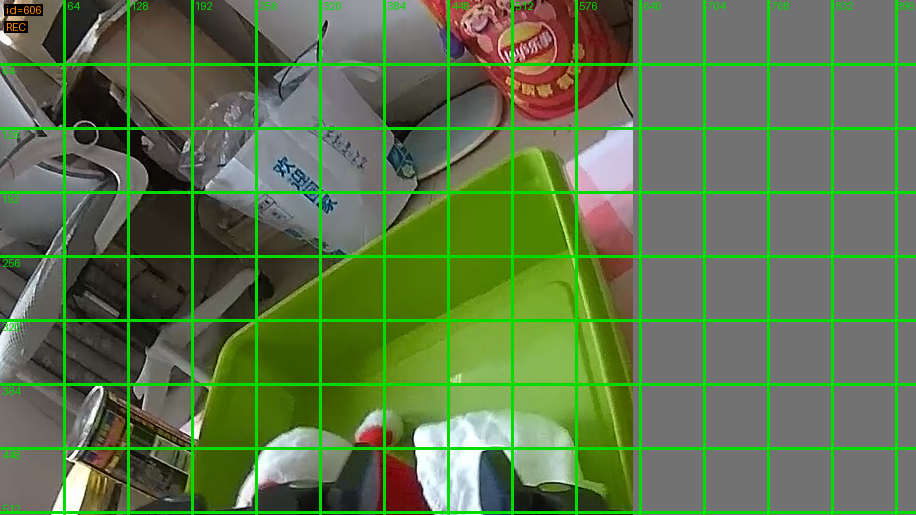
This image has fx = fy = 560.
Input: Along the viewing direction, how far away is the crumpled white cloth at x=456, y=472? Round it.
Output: The camera is separated from the crumpled white cloth at x=456, y=472 by 0.19 m.
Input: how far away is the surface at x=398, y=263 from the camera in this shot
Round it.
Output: The distance from the camera to the surface at x=398, y=263 comes out to 0.32 m.
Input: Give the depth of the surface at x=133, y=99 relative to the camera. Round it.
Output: Measured from the camera, the surface at x=133, y=99 is 1.16 m away.
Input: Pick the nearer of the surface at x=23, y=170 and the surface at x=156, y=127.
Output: Of the surface at x=23, y=170 and the surface at x=156, y=127, nearest the camera position is the surface at x=23, y=170.
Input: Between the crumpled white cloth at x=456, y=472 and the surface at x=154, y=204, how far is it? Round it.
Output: The surface at x=154, y=204 and the crumpled white cloth at x=456, y=472 are 1.72 m apart.
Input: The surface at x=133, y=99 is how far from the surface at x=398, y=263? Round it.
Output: Going straight from the surface at x=398, y=263 to the surface at x=133, y=99 covers 1.02 m.
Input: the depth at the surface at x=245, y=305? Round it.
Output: Relative to the camera, the surface at x=245, y=305 sits at a depth of 1.44 m.
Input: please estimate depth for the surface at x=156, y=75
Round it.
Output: The surface at x=156, y=75 appears at a camera distance of 1.21 m.
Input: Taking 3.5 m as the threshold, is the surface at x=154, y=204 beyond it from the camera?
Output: No
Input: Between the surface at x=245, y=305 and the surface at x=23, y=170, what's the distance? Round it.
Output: The surface at x=23, y=170 lies at a distance from the surface at x=245, y=305 of about 0.66 m.
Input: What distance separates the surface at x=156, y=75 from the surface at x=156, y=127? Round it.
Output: Measured point to point, the surface at x=156, y=75 and the surface at x=156, y=127 are 0.13 m apart.
